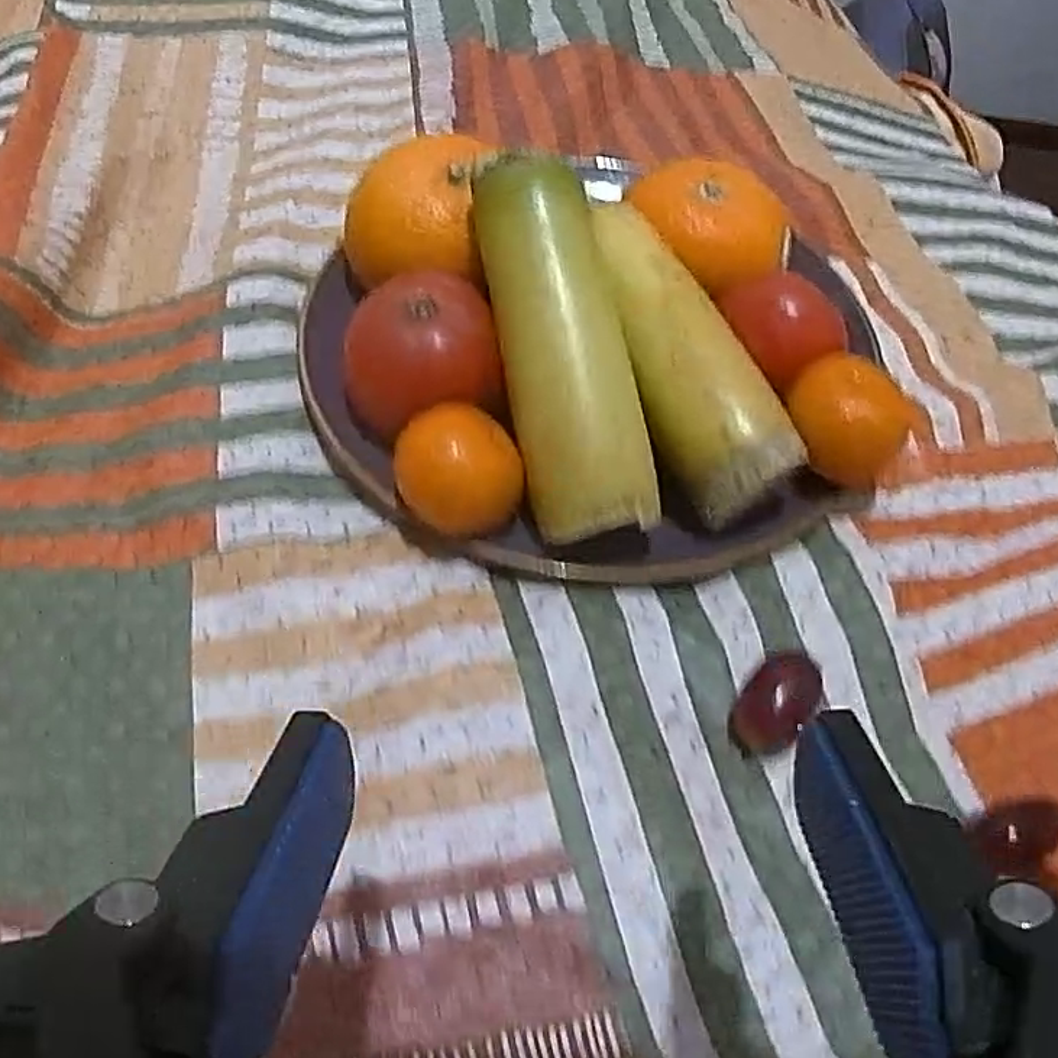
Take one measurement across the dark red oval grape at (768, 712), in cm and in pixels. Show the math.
Real span ≈ 2.8 cm
Edges: (742, 747), (810, 658)
Apparent span = √((810 − 742)² + (747 − 658)²) = 112 px
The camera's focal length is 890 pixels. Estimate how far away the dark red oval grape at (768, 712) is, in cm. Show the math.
Depth = focal length × real span ÷ apparent span = 890 × 2.8 ÷ 112 = 22.2 cm
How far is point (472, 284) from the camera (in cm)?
27.0
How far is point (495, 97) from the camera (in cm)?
39.3
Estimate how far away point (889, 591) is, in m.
0.243
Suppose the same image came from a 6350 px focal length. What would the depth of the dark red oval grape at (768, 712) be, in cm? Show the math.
Depth = focal length × real span ÷ apparent span = 6350 × 2.8 ÷ 112 = 158.8 cm
